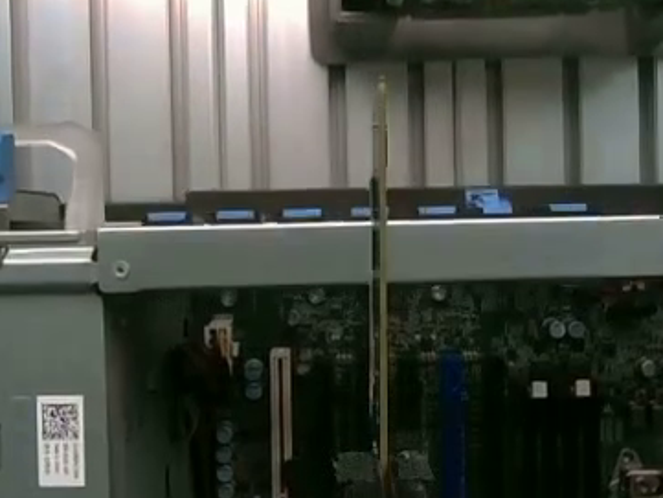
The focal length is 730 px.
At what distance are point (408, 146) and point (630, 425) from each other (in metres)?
0.174

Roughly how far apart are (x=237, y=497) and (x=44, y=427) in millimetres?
167

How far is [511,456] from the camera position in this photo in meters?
0.352

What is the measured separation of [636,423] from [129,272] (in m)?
0.263

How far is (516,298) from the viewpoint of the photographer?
352mm

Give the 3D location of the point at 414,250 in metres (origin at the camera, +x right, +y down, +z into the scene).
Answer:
(0.022, 0.000, 0.197)

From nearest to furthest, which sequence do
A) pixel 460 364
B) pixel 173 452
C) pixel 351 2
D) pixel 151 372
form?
pixel 151 372
pixel 173 452
pixel 351 2
pixel 460 364

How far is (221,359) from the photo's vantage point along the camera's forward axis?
31.1 centimetres

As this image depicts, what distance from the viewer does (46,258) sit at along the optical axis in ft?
0.648

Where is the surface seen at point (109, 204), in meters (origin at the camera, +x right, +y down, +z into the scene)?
(-0.110, -0.022, 0.358)

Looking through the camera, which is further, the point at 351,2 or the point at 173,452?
the point at 351,2

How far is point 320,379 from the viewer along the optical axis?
0.347m

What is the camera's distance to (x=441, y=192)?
1.151 feet

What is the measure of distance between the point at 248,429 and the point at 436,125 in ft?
0.578

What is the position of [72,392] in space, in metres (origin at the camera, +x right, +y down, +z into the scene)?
(-0.072, 0.040, 0.202)

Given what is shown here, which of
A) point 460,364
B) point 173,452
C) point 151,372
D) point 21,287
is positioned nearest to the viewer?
point 21,287

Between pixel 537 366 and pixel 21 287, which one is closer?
pixel 21 287

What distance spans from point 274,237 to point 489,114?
0.206 meters

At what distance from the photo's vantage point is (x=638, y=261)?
200 millimetres

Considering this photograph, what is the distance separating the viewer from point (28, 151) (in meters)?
0.229

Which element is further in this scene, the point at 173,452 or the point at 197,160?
the point at 197,160

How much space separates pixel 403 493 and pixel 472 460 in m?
0.238

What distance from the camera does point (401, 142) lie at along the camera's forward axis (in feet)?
1.200
